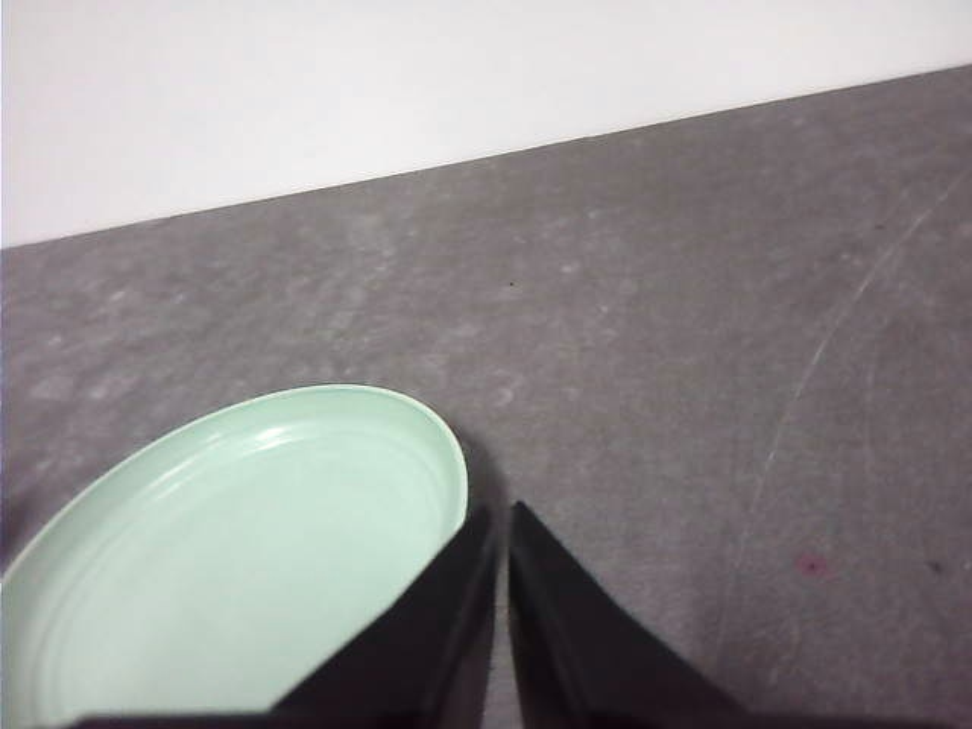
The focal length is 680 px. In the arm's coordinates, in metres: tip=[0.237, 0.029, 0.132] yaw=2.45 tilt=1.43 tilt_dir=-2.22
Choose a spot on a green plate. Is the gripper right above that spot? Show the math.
Green plate: pixel (234, 550)
Where the gripper would land: below the image
Error right in the image ≈ -0.154 m
Error up in the image ≈ 0.134 m
Image right, in the arm's axes = (cos(yaw), sin(yaw)) = (cos(2.45), sin(2.45)) = (-0.770, 0.638)
Image up, in the arm's axes = (-sin(yaw), cos(yaw)) = (-0.638, -0.770)
Move = error right × image right + error up × image up = -0.154 × (-0.770, 0.638) + 0.134 × (-0.638, -0.770) = (0.033, -0.201) m
Goal = tip + move = (0.237, 0.029) + (0.033, -0.201) = (0.270, -0.172) m
Distance to move = √(0.033² + (-0.201)²) = 0.204 m
Lined up (within 0.02 m)? 0.204 ≥ 0.02, so no
